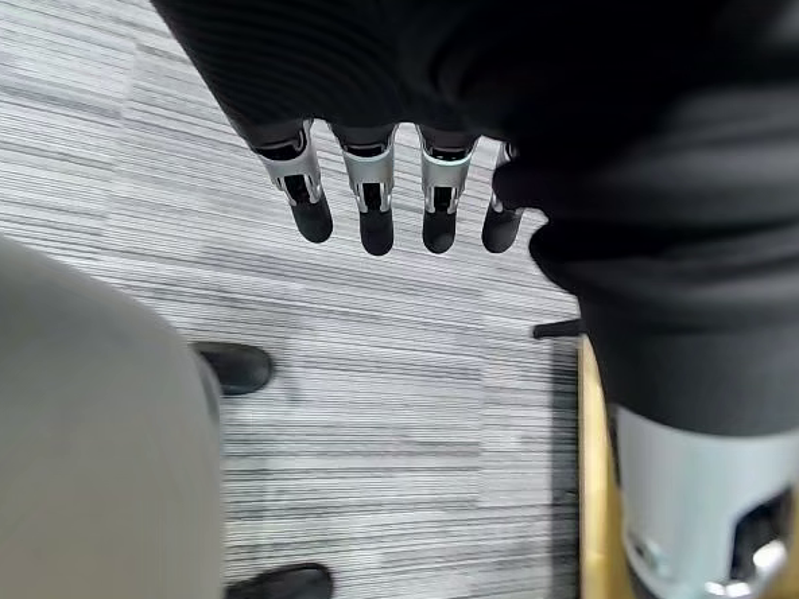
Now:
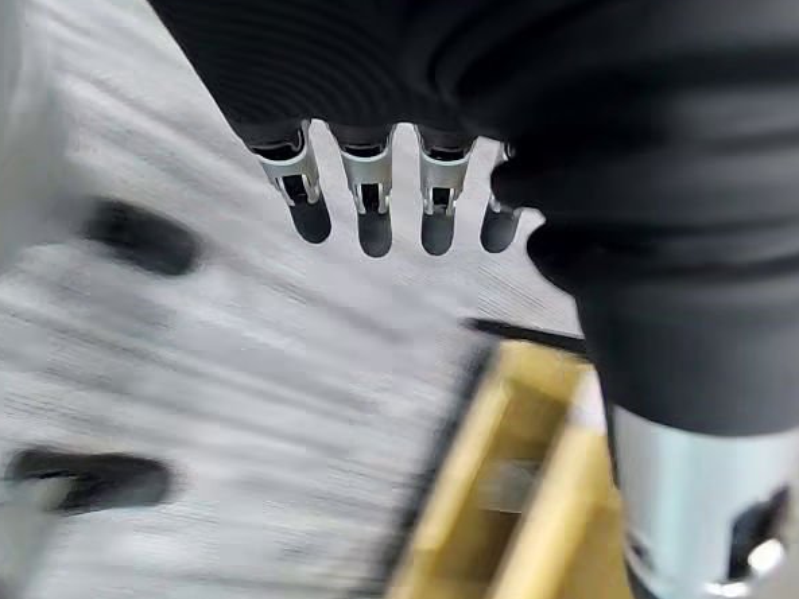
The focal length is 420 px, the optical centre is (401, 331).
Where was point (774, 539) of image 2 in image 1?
on the gripper
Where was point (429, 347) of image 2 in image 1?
[512, 375]
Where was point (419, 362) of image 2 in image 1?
[508, 393]
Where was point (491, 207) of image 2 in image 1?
on the gripper
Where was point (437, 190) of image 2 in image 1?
on the gripper
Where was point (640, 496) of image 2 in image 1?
on the gripper
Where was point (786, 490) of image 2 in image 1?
on the gripper
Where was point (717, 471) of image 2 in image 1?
on the gripper
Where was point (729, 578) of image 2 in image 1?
on the gripper
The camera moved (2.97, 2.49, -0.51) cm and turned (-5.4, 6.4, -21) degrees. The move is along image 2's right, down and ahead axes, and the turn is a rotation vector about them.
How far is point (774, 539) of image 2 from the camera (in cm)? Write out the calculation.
Match in image 1: it moves with the camera, so can't triangulate
Depth ≈ 6.4 cm
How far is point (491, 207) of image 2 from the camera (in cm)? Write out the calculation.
Match in image 1: it moves with the camera, so can't triangulate
Depth ≈ 17.2 cm
